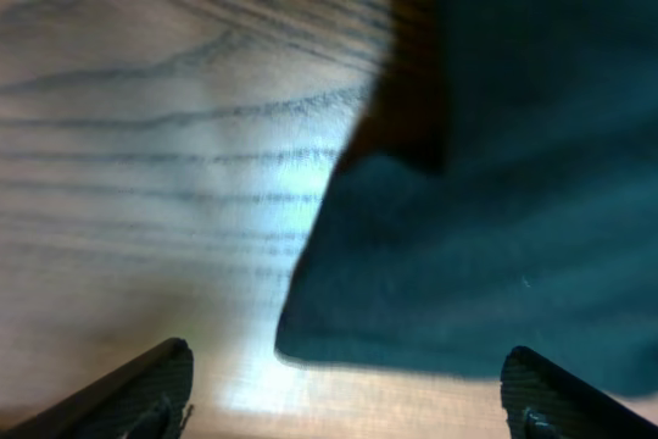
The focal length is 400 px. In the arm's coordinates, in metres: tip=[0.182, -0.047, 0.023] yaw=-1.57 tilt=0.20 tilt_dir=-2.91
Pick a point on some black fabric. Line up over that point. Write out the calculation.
Black fabric: at (550, 245)
Where the gripper would land: (342, 259)
Gap right in the picture ≈ 0.064 m
Gap up in the picture ≈ 0.004 m
Picture right, in the arm's axes = (cos(yaw), sin(yaw)) = (cos(-1.57), sin(-1.57)) = (0.001, -1.000)
Picture up, in the arm's axes = (-sin(yaw), cos(yaw)) = (1.000, 0.001)
Move = gap right * picture right + gap up * picture up = 0.064 * (0.001, -1.000) + 0.004 * (1.000, 0.001) = (0.004, -0.064) m
Goal = tip + move = (0.182, -0.047) + (0.004, -0.064) = (0.186, -0.111) m
Length of the move = sqrt(0.004^2 + (-0.064)^2) = 0.064 m
Already lined up (within 0.02 m)? 0.064 >= 0.02, so no
